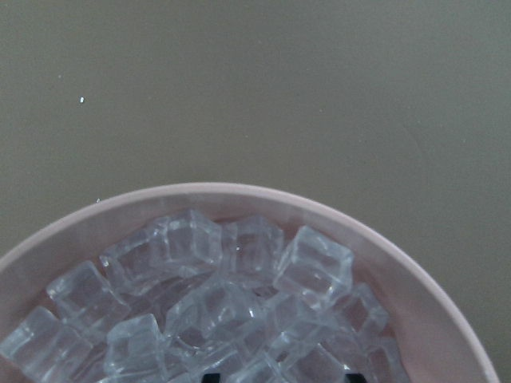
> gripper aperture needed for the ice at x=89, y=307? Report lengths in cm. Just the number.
3.5
